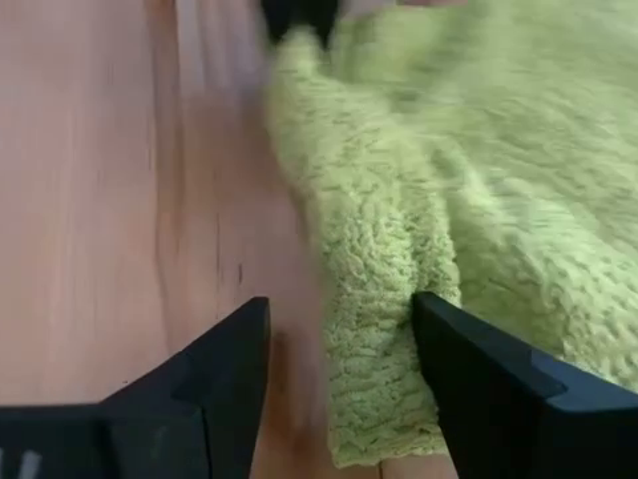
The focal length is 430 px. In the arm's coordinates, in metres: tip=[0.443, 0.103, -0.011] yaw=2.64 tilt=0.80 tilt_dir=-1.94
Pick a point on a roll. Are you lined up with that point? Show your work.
Roll: pixel (384, 319)
Where the gripper would land if it went straight down: (346, 314)
Offset right in the image ≈ 0.010 m
Offset up in the image ≈ -0.003 m
Image right, in the arm's axes = (cos(yaw), sin(yaw)) = (cos(2.64), sin(2.64)) = (-0.877, 0.481)
Image up, in the arm's axes = (-sin(yaw), cos(yaw)) = (-0.481, -0.877)
Move = offset right × image right + offset up × image up = 0.010 × (-0.877, 0.481) + (-0.003) × (-0.481, -0.877) = (-0.007, 0.007) m
New position = tip + move = (0.443, 0.103) + (-0.007, 0.007) = (0.436, 0.110) m
Length of the move = √((-0.007)² + 0.007²) = 0.010 m
Lined up (within 0.02 m)? 0.010 < 0.02, so yes
